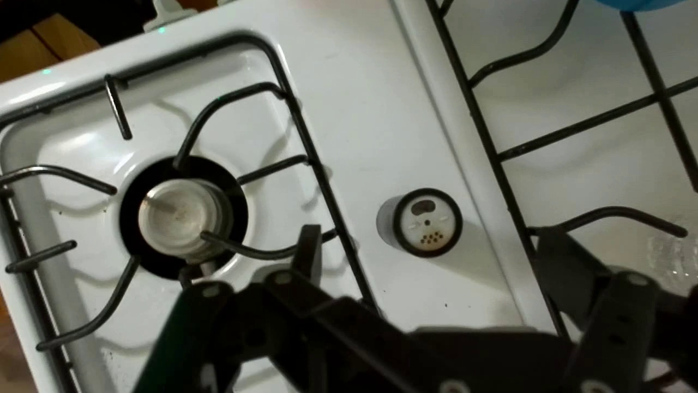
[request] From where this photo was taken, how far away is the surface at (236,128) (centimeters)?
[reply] Maybe 32.3cm.
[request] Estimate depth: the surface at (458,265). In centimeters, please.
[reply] 30.7cm or so.
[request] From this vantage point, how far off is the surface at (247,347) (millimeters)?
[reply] About 113mm from the camera.
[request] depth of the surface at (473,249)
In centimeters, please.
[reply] Close to 30.8cm.
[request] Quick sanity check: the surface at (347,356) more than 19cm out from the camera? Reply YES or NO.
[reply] NO
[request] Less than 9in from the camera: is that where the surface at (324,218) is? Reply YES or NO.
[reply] NO
